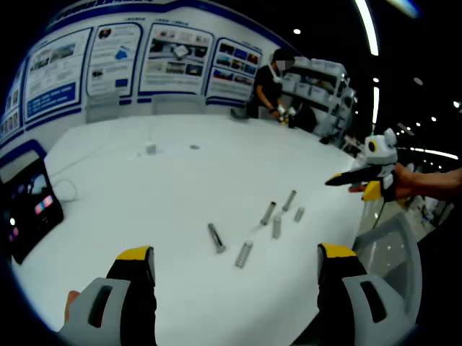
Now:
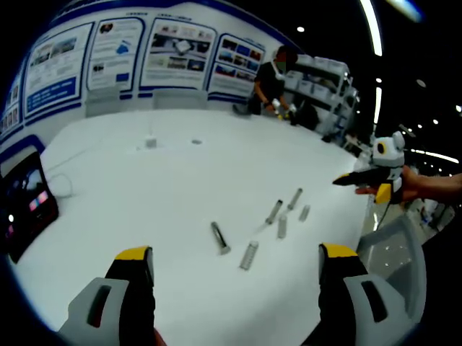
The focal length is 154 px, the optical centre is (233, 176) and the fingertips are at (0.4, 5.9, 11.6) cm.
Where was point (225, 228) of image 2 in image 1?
[221, 228]
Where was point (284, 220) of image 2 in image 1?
[278, 221]
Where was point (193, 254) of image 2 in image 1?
[191, 254]
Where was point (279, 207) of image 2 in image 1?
[272, 209]
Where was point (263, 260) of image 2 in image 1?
[259, 259]
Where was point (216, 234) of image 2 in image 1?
[212, 234]
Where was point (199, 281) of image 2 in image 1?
[197, 278]
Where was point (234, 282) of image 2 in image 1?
[230, 282]
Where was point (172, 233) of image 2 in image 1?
[171, 235]
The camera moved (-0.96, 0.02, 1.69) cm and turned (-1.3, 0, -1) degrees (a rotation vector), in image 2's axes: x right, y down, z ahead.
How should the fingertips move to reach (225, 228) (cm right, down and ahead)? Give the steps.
Match in image 1: (221, 228)
Lens distortion: small
Without the rotation = (221, 228) rotated by (1.3, 0, 1) degrees = (220, 224)
Shift in x = 220 - 225 = -5 px, too small to triangulate
Estimated depth ≈ 26.3 cm
Right of the camera ≈ -1.5 cm
Down from the camera ≈ 9.2 cm
From the fingertips = (right, down, depth) - fingertips = (-1.5, 9.2, 26.3) - (0.4, 5.9, 11.6) = (-1.9, 3.3, 14.7) cm
Between the fingers? no
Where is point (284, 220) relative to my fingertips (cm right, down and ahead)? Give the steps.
Match in image 1: (278, 221)
Lens distortion: small
Without the rotation = (278, 221) rotated by (1.3, 0, 1) degrees = (277, 218)
Shift in x = 277 - 284 = -7 px, too small to triangulate
Estimated depth ≈ 29.9 cm
Right of the camera ≈ 10.6 cm
Down from the camera ≈ 9.1 cm
From the fingertips = (right, down, depth) - fingertips = (10.6, 9.1, 29.9) - (0.4, 5.9, 11.6) = (10.2, 3.2, 18.3) cm
Between the fingers? no
